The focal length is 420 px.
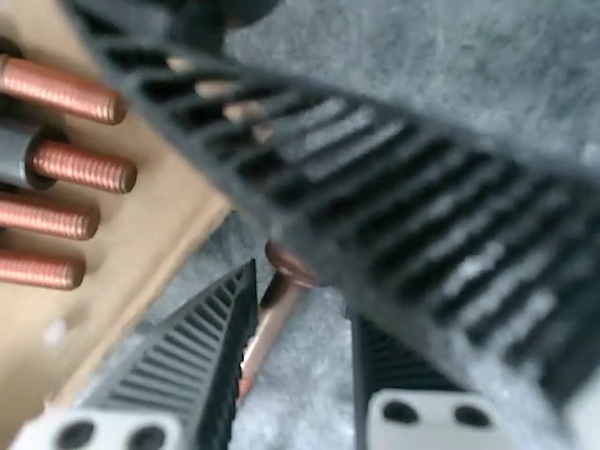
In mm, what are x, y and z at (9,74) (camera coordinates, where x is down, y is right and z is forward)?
(-39, -74, 108)

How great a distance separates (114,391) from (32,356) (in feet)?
0.281

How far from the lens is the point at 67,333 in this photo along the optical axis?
0.140 metres

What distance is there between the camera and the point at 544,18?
4.12 inches

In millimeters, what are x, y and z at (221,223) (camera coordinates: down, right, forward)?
(-1, -23, 126)

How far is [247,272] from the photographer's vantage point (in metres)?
0.117

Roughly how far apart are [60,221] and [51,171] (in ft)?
0.049

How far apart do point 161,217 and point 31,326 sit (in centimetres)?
6.2

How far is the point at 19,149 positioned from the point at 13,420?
10.3 cm

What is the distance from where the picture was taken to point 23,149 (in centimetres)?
10.9

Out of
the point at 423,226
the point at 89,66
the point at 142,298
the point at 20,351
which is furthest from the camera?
the point at 20,351

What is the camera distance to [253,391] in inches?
5.53

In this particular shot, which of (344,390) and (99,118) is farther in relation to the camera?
(344,390)

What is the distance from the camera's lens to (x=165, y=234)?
0.417ft

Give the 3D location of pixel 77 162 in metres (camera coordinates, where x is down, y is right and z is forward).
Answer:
(-0.017, -0.059, 0.113)

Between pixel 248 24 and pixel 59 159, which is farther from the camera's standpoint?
pixel 59 159

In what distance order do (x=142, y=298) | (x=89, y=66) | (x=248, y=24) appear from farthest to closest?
(x=89, y=66) → (x=142, y=298) → (x=248, y=24)

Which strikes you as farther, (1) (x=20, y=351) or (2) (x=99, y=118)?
(1) (x=20, y=351)

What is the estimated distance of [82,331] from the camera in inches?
5.48

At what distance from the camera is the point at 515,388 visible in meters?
0.038

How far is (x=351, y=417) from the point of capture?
0.456 feet

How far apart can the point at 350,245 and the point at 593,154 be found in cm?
10.2

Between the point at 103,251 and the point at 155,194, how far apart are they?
0.085 ft
